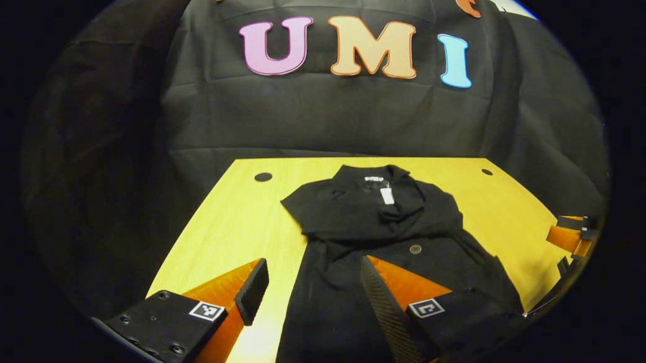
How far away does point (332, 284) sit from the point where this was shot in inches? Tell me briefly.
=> About 9.8 inches.
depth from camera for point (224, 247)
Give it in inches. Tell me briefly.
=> Somewhere near 12.2 inches.
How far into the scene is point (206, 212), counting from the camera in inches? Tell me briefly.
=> Its depth is about 15.4 inches.
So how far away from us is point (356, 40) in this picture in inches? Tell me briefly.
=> Looks like 21.0 inches.
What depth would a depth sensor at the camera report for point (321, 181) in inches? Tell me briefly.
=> Depth: 20.0 inches.
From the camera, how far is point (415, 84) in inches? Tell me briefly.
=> 24.9 inches.
